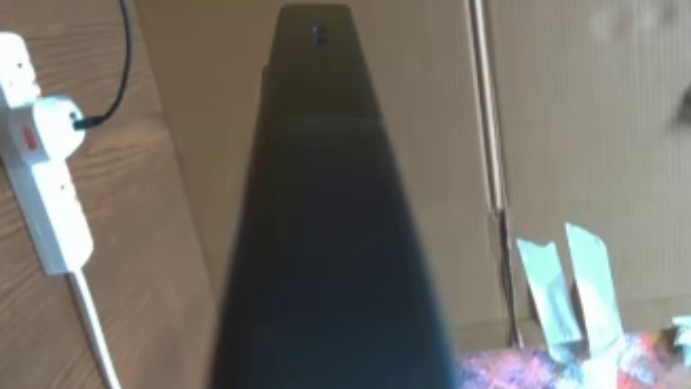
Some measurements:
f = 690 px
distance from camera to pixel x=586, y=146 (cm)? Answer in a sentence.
The depth of pixel x=586, y=146 is 95.2 cm.
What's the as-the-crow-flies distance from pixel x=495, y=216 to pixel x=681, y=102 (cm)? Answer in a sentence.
Going straight from pixel x=495, y=216 to pixel x=681, y=102 covers 28.0 cm.
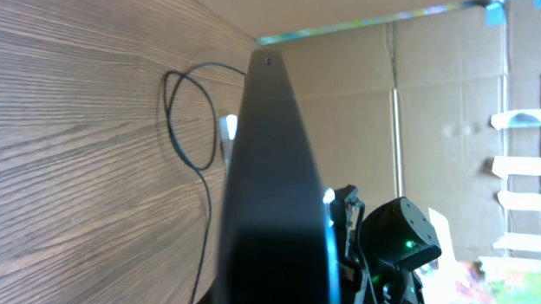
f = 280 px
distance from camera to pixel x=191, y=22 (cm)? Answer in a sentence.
The depth of pixel x=191, y=22 is 59.1 cm.
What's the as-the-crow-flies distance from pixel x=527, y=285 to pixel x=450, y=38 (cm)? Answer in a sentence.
Going straight from pixel x=527, y=285 to pixel x=450, y=38 covers 83.5 cm.
